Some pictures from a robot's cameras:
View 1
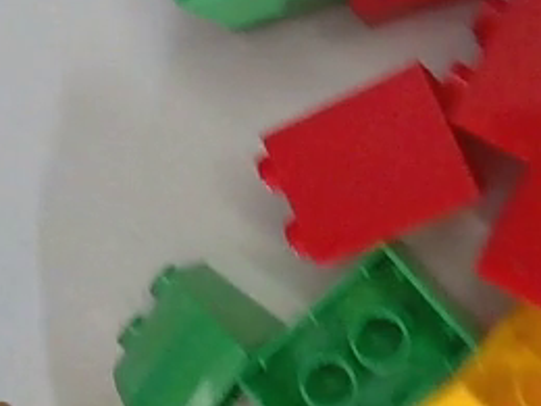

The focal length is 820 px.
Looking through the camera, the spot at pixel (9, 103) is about 23.3 centimetres away.
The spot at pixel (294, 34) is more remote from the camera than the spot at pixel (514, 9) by 4.6 centimetres.
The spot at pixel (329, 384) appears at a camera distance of 18.9 centimetres.
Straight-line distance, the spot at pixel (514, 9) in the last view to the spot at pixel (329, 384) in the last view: 9.2 centimetres.
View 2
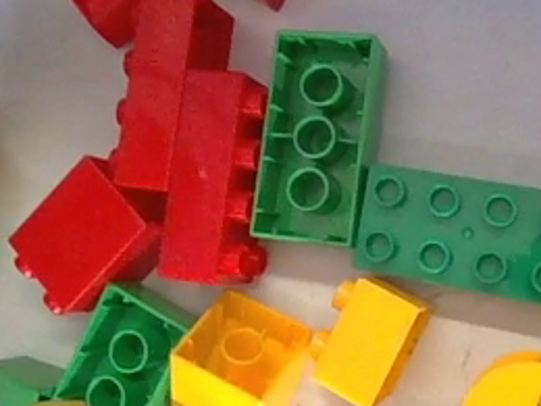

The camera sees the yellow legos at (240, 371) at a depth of 24.1 centimetres.
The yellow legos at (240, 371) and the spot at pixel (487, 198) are 8.7 centimetres apart.
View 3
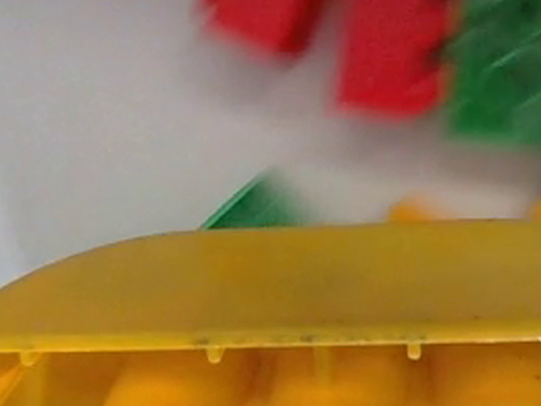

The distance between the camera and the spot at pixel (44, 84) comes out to 23.4 centimetres.
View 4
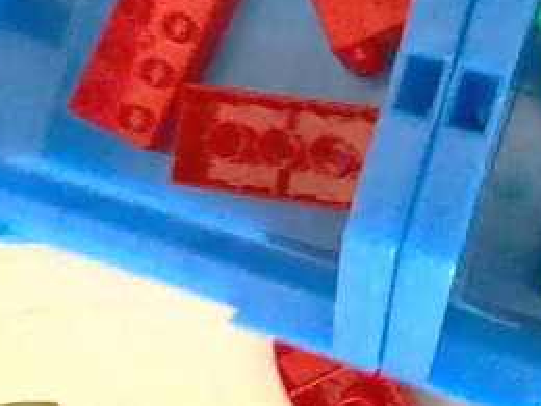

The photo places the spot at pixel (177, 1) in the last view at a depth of 25.7 centimetres.
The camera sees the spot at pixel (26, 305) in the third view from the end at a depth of 29.7 centimetres.
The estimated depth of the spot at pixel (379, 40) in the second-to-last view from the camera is 18.2 centimetres.
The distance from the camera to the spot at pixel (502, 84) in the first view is 16.3 centimetres.
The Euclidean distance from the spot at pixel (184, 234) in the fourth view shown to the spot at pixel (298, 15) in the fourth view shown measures 8.6 centimetres.
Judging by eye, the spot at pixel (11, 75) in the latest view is 26.4 centimetres from the camera.
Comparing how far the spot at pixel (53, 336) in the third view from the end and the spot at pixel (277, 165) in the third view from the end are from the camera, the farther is the spot at pixel (53, 336) in the third view from the end.
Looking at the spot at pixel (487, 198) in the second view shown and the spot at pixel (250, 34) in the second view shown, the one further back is the spot at pixel (250, 34) in the second view shown.
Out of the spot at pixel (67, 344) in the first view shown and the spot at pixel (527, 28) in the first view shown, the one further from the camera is the spot at pixel (67, 344) in the first view shown.
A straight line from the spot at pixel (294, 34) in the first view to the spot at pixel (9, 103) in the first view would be 8.4 centimetres long.
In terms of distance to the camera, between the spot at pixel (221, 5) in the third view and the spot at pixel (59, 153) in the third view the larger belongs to the spot at pixel (59, 153) in the third view.
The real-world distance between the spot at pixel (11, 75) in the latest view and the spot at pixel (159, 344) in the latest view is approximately 10.1 centimetres.
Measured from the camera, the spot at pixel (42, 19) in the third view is 23.2 centimetres away.
